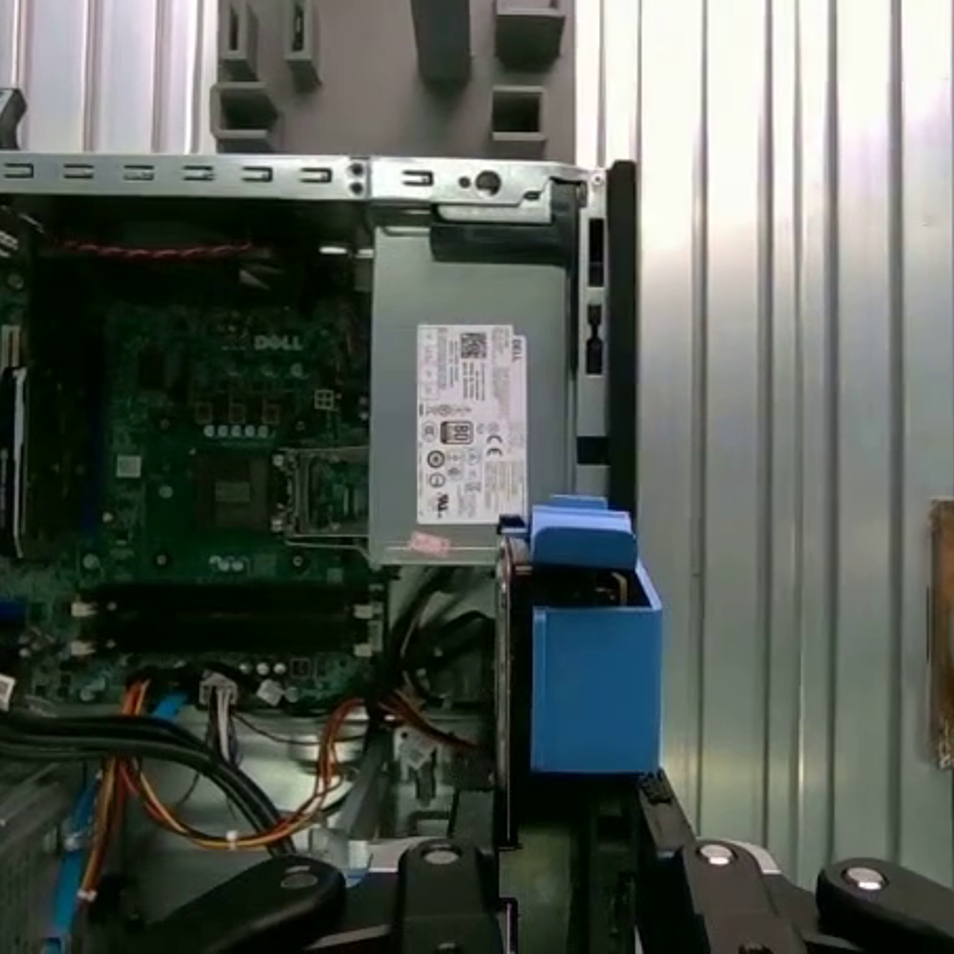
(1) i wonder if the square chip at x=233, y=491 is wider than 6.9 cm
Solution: no
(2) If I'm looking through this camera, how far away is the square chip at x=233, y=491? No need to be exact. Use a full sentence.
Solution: In this image, the depth of the square chip at x=233, y=491 is roughly 46 cm.
